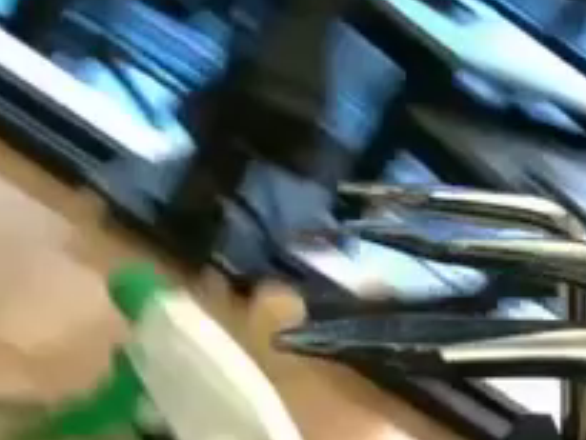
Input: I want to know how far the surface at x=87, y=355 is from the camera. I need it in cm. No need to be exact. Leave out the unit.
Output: 57
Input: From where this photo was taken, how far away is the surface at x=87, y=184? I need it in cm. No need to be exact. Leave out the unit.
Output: 72
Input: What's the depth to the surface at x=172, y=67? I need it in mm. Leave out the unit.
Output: 3169
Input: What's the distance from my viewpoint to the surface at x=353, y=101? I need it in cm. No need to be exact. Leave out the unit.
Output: 127
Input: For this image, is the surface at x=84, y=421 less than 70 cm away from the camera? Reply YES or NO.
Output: YES.
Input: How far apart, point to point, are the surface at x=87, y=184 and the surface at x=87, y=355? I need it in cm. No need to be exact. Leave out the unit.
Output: 19
